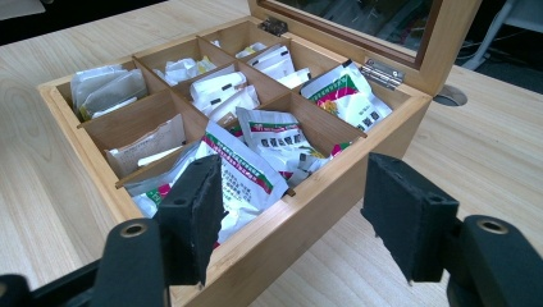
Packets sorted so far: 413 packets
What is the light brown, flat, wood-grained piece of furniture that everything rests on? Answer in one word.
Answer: Table
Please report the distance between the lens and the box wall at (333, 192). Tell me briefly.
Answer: Roughly 17.5 centimeters from the viewpoint.
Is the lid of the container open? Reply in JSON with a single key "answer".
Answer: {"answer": "yes"}
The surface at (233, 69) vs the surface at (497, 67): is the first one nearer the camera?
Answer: yes
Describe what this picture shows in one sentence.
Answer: An open wooden box with compartments full of small packets sits on a light wood-grain table, with two black gripper fingers in front of it.
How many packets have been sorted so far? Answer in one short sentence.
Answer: So far, 413 packets have been sorted.
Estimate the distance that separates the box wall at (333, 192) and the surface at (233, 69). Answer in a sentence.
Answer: My estimate is 15.1 centimeters.
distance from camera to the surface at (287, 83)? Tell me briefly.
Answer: 28.1 centimeters from the camera.
